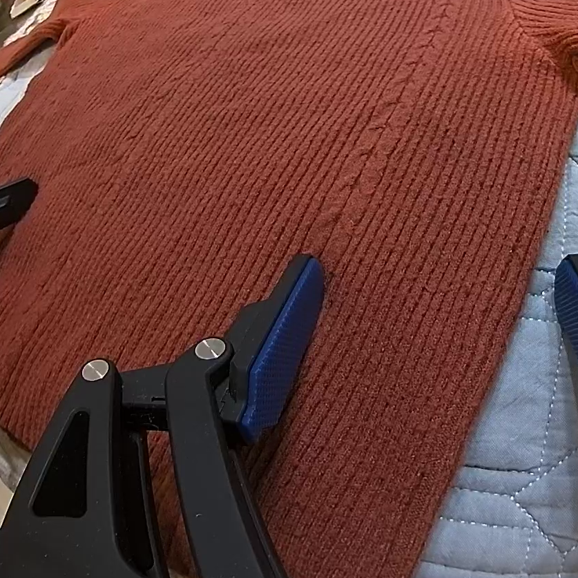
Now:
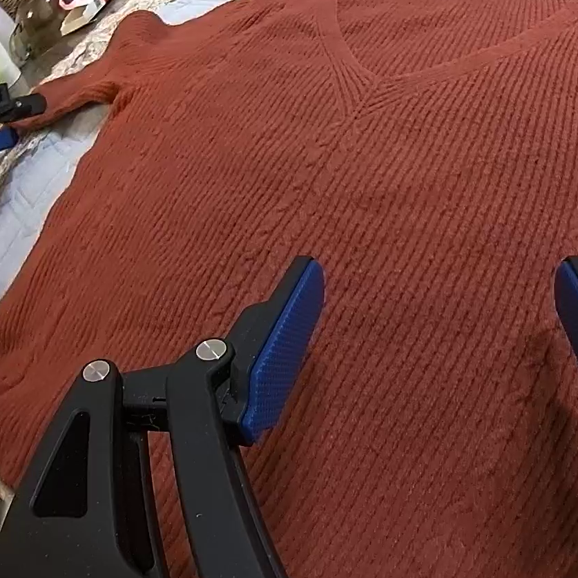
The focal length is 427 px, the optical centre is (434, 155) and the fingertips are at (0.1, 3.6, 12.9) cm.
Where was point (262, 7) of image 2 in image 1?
out of view
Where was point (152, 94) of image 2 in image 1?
[94, 23]
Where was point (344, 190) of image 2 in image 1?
[238, 44]
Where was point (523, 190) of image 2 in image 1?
[379, 25]
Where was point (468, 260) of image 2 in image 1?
[328, 68]
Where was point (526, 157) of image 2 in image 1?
[384, 7]
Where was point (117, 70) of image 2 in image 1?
[65, 11]
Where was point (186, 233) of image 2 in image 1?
[113, 97]
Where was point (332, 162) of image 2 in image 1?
[232, 31]
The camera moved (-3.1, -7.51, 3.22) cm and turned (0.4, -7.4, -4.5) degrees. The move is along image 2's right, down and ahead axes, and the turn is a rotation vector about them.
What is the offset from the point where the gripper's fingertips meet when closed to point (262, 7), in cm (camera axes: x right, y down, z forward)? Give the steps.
In image 1: out of view, so can't triangulate
Estimated depth ≈ 28.0 cm
Right of the camera ≈ -12.6 cm
Down from the camera ≈ -10.8 cm
From the fingertips = (right, down, depth) - fingertips = (-12.6, -10.8, 28.0) - (0.1, 3.6, 12.9) = (-12.7, -14.4, 15.1) cm
Would the fingertips close on that exact spot? no
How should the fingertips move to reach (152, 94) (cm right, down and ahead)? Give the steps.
In image 1: (94, 23)
Lens distortion: too large to triangulate
Estimated depth ≈ 22.8 cm
Right of the camera ≈ -18.1 cm
Down from the camera ≈ -3.9 cm
From the fingertips = (right, down, depth) - fingertips = (-18.1, -3.9, 22.8) - (0.1, 3.6, 12.9) = (-18.2, -7.5, 9.9) cm
Would the fingertips close on that exact spot? no
